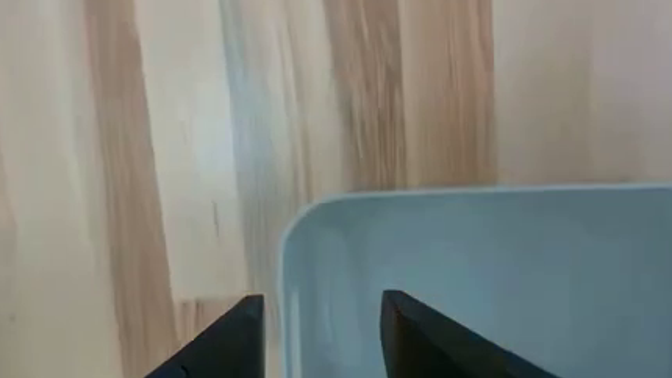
Is the white tray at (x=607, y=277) inside 11 centimetres of the manipulator's finger tips? no
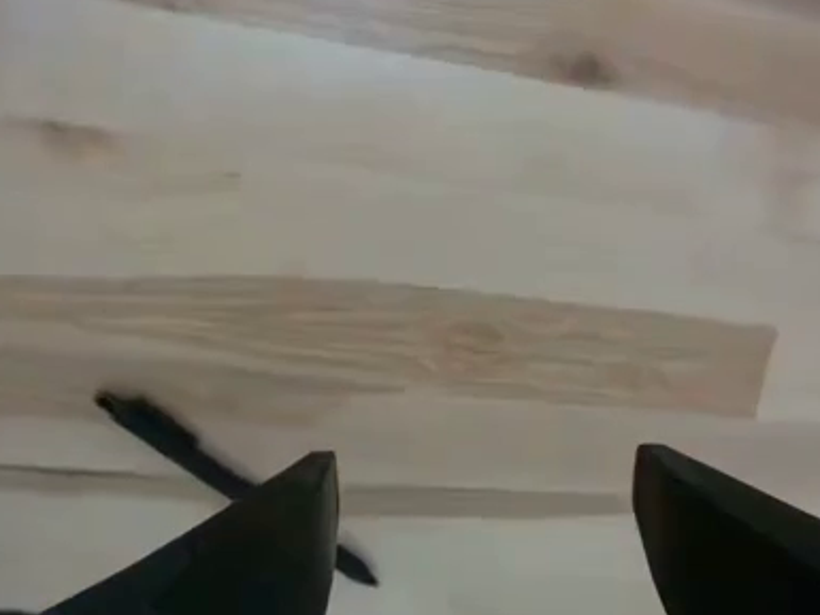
Is the dark pen inside 10 centimetres of the manipulator's finger tips? no
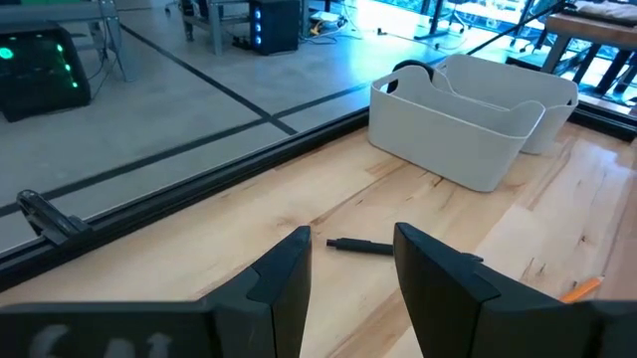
Is the orange pencil inside 50 centimetres of the manipulator's finger tips? yes
